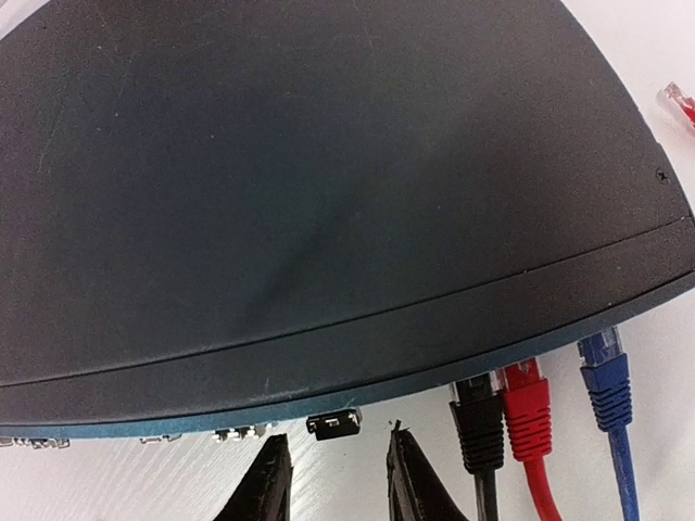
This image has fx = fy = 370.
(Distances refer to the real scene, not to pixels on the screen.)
**How far are pixel (471, 220) and pixel (263, 205) from each other?**
5.4 centimeters

**Where in the image can you see a red plug? Answer unknown if you can't see it.**
(530, 404)

**What distance separates the table seen at (99, 482) from pixel (588, 20)? Answer unknown if you can't see it.**
34.7 centimeters

**Do you have the blue plug in sight? (yes/no)**
yes

**Point to a black plug, then give the depth in centimetres. Answer unknown if you can't see it.**
(478, 418), 8.9 centimeters

